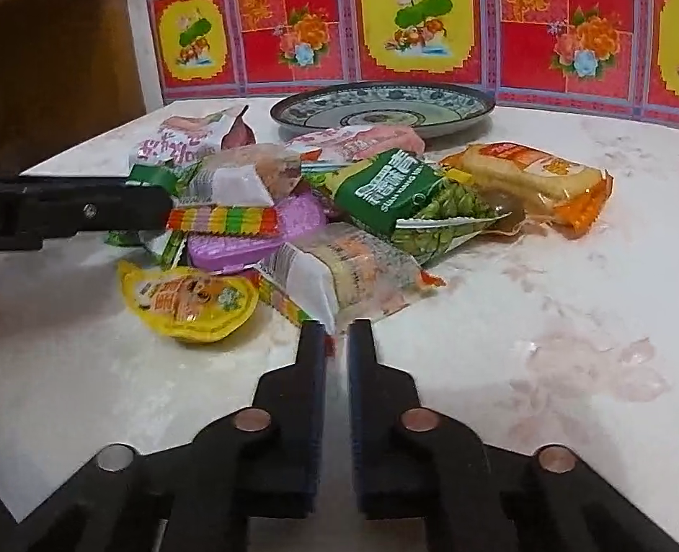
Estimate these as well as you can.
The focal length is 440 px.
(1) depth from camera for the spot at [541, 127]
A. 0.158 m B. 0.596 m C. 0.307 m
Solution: C
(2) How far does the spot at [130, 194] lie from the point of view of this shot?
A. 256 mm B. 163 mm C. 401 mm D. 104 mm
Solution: B
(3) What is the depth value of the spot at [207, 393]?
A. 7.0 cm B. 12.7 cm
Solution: B
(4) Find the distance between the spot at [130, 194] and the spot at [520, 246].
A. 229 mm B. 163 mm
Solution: B
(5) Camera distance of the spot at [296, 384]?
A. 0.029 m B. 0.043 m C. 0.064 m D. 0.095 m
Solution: D
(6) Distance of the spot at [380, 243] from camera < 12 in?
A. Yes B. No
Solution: A
